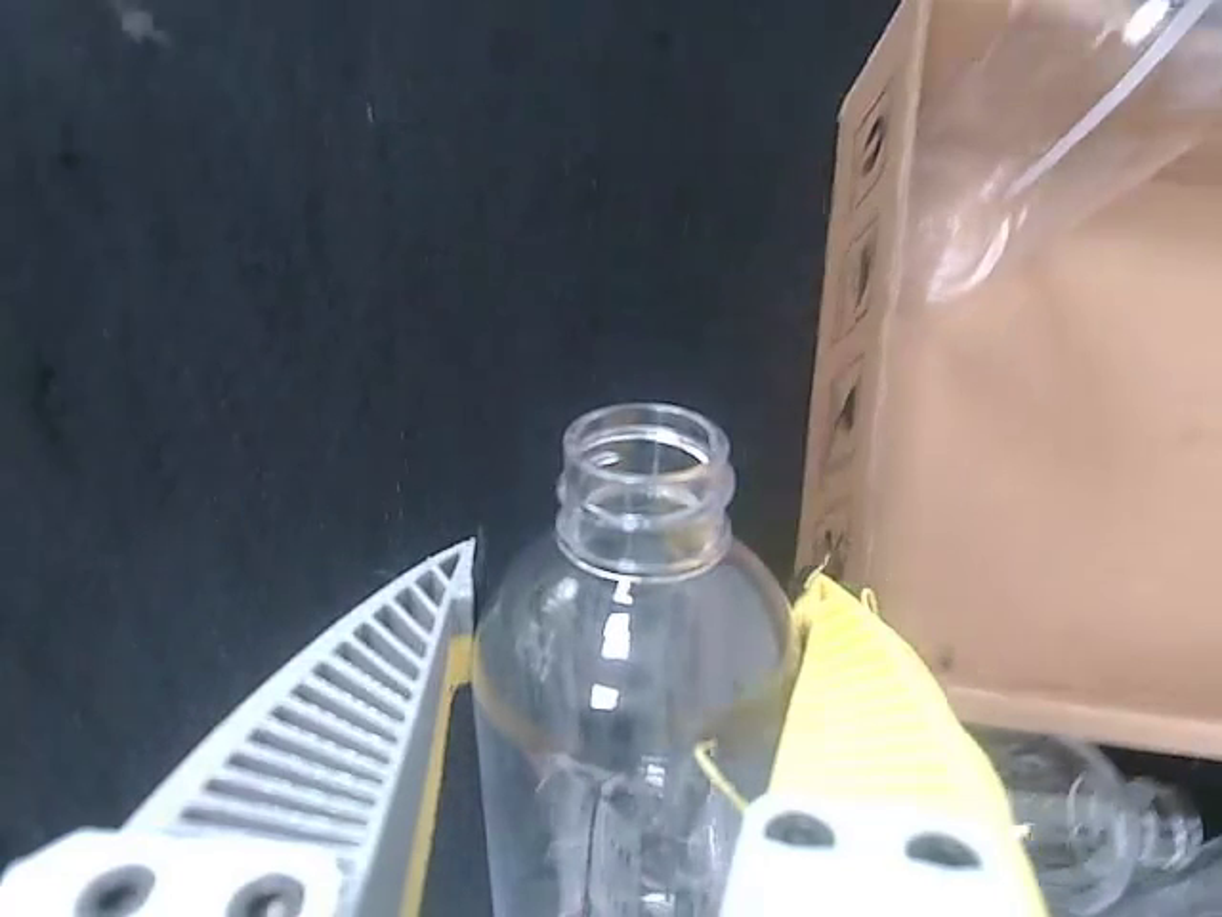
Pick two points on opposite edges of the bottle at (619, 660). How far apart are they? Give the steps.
True span ≈ 4.2 cm
Opposite edges: (476, 660), (795, 660)
Span in the image = 795 − 476 = 319 px
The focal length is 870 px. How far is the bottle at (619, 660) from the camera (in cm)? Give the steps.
Distance from the camera = focal length × true span / span in the image = 870 × 4.2 / 319 = 11.5 cm
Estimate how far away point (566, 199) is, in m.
0.238
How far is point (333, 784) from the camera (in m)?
0.087
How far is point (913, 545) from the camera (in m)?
0.224
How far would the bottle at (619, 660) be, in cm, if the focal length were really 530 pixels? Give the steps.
Distance from the camera = focal length × true span / span in the image = 530 × 4.2 / 319 = 7.0 cm
